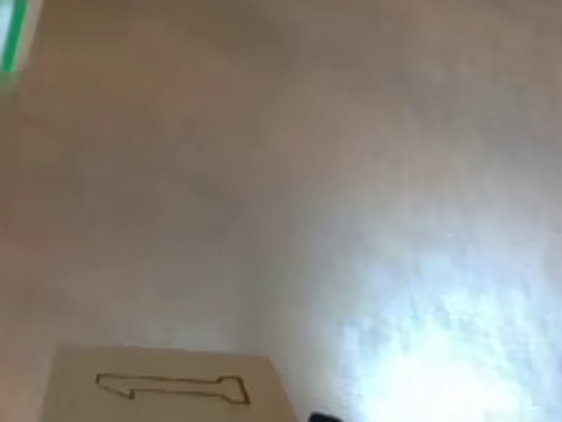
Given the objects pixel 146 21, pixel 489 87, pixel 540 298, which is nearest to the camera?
pixel 146 21

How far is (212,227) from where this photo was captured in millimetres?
313

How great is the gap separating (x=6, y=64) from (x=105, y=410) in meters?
0.187

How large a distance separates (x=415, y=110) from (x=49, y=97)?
0.128m

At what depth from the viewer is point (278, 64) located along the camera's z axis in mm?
286

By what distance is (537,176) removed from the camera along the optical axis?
0.313 m

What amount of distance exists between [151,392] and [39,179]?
0.221m

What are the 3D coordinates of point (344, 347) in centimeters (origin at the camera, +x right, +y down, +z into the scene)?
(2.4, 5.4, 34.2)

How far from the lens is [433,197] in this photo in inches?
12.36

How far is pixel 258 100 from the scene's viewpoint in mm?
291

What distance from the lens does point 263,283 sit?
32.6 centimetres

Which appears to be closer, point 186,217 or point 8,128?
point 8,128

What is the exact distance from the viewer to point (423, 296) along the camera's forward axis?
1.094ft

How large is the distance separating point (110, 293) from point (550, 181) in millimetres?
167

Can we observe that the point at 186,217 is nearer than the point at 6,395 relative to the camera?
Yes

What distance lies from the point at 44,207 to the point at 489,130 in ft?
0.531

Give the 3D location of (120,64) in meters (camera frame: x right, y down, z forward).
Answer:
(-0.056, -0.051, 0.281)

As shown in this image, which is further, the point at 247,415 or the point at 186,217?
the point at 186,217

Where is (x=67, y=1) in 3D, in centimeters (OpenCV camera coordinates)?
(-7.2, -7.1, 26.9)

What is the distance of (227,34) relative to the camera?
28.0 cm

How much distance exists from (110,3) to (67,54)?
0.024 metres

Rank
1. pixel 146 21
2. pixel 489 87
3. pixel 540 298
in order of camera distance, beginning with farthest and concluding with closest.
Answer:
pixel 540 298, pixel 489 87, pixel 146 21

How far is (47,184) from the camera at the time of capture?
30.0 cm
